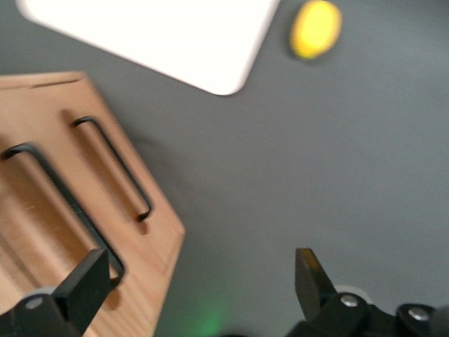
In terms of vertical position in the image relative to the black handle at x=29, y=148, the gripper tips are further down.
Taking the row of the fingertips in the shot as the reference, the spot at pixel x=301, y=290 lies below it.
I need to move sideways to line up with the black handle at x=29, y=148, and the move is 16.6 cm left.
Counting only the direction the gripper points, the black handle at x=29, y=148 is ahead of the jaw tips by 14.0 cm.
